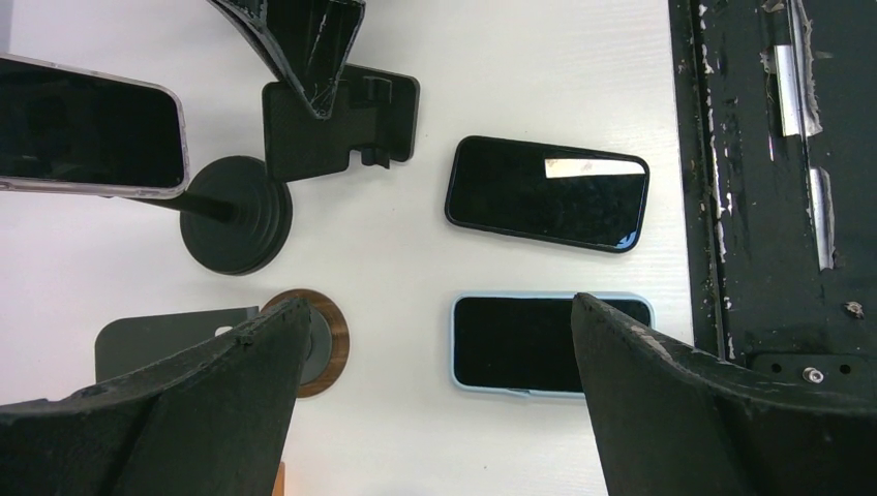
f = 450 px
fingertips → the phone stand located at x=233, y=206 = 0.325 metres
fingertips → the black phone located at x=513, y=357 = 0.208 metres
